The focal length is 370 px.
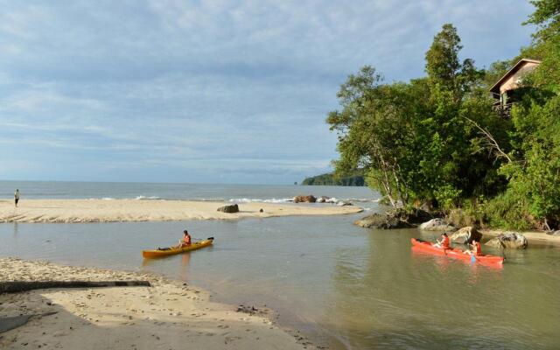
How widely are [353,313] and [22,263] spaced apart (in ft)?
43.7

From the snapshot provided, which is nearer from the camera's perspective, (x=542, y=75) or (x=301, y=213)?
(x=542, y=75)

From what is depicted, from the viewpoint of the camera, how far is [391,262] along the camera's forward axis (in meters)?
18.2

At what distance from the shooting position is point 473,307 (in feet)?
37.9

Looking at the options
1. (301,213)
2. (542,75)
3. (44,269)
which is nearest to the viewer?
(44,269)

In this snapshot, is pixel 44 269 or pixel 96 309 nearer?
pixel 96 309

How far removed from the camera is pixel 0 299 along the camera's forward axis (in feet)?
30.1

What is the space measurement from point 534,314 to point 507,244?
13.3 metres

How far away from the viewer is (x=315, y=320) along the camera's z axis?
10062mm

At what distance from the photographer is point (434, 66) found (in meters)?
39.6

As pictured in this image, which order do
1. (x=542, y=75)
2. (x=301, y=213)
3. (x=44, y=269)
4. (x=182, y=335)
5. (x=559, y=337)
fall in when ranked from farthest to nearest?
(x=301, y=213) → (x=542, y=75) → (x=44, y=269) → (x=559, y=337) → (x=182, y=335)

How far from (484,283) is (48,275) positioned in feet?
53.4

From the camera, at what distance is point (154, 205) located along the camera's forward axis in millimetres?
51188

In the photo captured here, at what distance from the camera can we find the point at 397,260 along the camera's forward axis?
18953 mm

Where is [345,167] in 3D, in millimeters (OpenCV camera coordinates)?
(6272, -716, 35312)

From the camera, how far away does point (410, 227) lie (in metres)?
33.1

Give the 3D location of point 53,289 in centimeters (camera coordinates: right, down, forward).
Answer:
(-655, 331, 1062)

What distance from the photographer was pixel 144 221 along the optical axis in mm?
33594

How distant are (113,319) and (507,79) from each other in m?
45.4

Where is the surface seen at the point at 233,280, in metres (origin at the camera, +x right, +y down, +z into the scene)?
(-1.82, 4.09, 14.23)

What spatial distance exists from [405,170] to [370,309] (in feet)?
90.9

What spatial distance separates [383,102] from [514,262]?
18.7 metres

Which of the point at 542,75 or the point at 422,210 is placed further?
the point at 422,210
